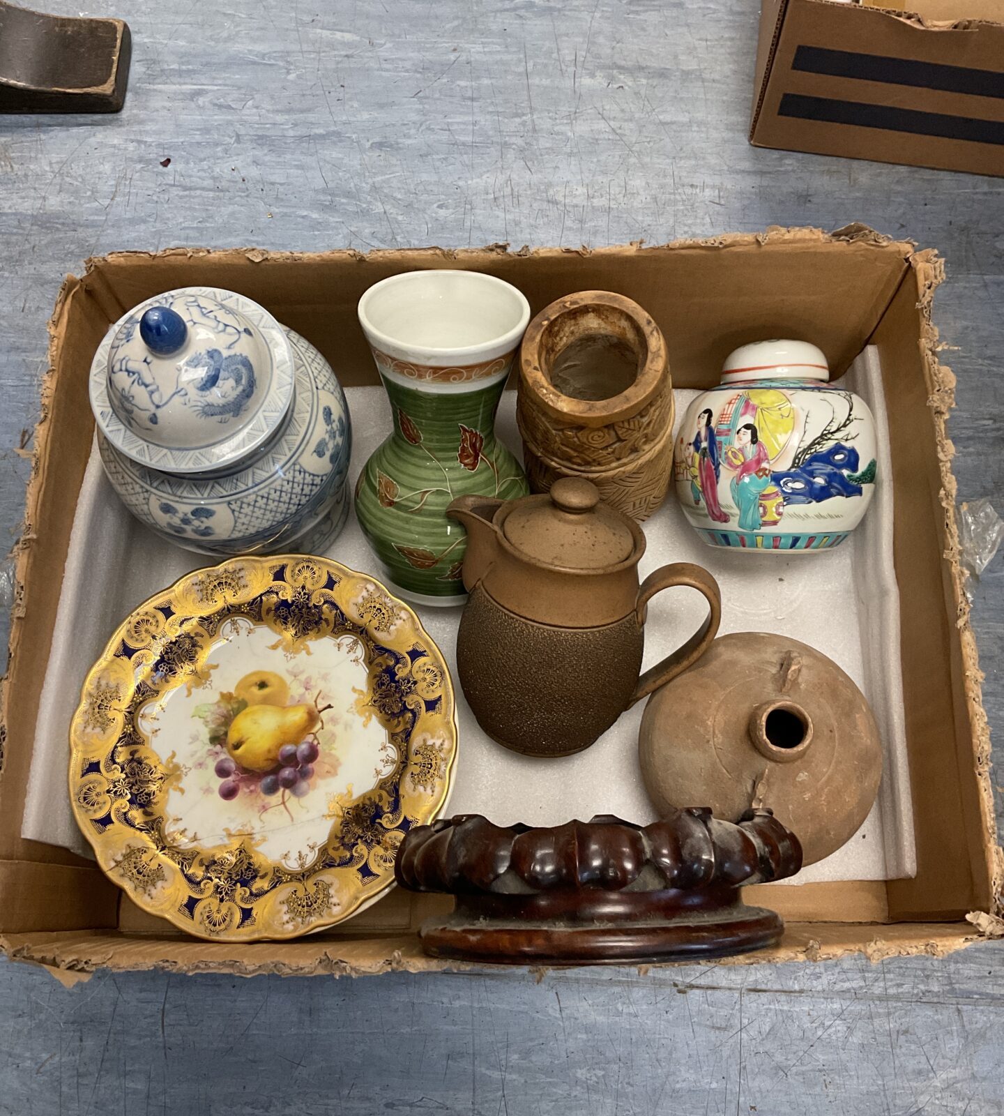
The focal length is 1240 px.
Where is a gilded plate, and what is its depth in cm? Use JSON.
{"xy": [260, 745], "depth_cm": 79.8}
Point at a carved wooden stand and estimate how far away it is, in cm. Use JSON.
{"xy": [599, 888], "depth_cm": 58.8}
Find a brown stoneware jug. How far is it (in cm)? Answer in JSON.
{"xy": [560, 616], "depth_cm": 70.6}
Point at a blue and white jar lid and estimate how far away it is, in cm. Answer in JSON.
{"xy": [192, 381], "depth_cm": 68.7}
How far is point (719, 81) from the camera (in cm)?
106.7
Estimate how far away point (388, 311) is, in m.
0.771
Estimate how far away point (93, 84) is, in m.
1.045
